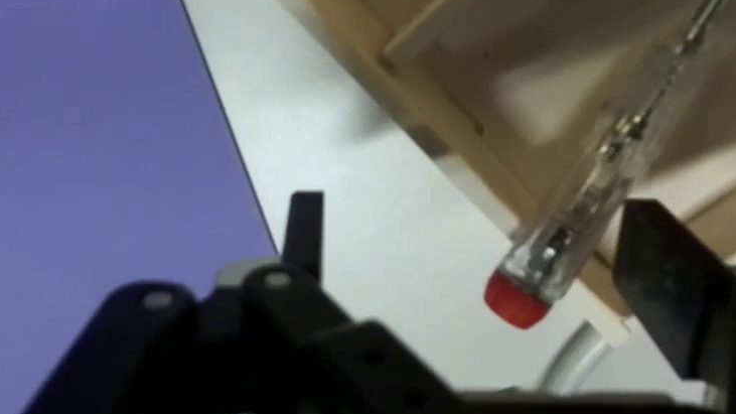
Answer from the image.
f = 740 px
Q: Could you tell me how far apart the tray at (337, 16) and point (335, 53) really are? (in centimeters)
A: 1.0 centimeters
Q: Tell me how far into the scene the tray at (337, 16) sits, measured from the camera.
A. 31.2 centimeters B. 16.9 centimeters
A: B. 16.9 centimeters
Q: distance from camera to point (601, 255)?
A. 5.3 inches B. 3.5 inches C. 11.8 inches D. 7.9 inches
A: D. 7.9 inches
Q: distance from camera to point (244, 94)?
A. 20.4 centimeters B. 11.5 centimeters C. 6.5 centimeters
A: A. 20.4 centimeters
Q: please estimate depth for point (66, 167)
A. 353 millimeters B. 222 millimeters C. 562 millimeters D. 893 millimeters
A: B. 222 millimeters
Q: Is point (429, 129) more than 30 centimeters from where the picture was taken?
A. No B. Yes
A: A. No
